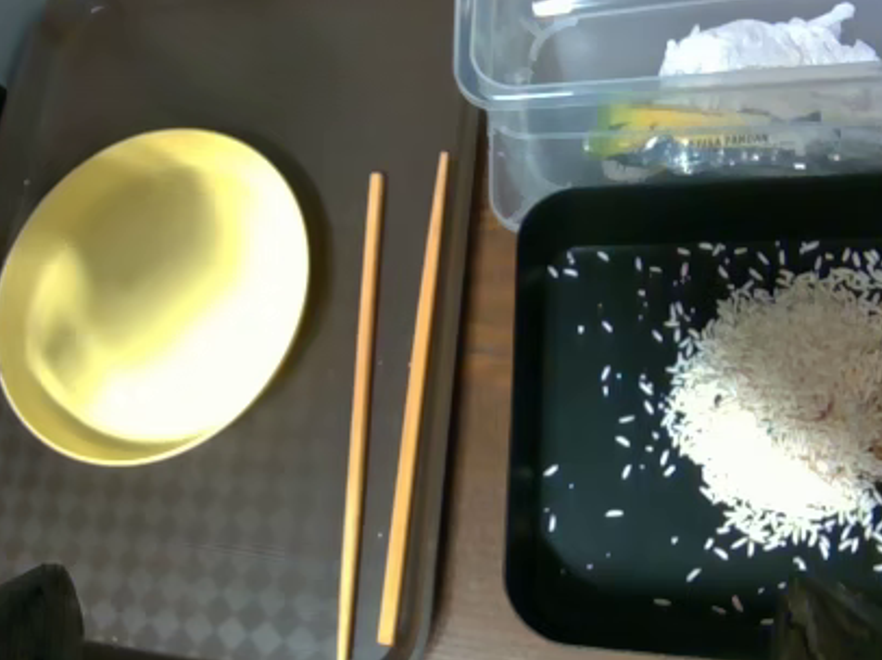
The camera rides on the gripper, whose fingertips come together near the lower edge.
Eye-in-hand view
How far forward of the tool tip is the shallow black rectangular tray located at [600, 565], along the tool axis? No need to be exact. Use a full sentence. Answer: Projected onto the approach axis, the distance from the fingertips to the shallow black rectangular tray located at [600, 565] comes to 7 inches.
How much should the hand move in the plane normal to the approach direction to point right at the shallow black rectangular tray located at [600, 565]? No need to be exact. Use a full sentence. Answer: To line the gripper up with the shallow black rectangular tray located at [600, 565] in its own frame, it should move 3 inches to the right and 5 inches down.
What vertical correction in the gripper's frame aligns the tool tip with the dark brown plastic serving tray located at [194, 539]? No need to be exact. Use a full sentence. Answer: The gripper's vertical error to the dark brown plastic serving tray located at [194, 539], expressed in its own frame, is 6 inches down.
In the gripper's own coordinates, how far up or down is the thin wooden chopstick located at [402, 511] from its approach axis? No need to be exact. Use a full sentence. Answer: In the end effector's frame, the vertical correction needed to align with the thin wooden chopstick located at [402, 511] is 5 inches down.
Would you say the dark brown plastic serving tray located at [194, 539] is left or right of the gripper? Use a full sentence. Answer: With the gripper as reference, the dark brown plastic serving tray located at [194, 539] sits to the left.
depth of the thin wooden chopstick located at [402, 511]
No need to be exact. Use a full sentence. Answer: The range from the camera to the thin wooden chopstick located at [402, 511] is 13 inches.
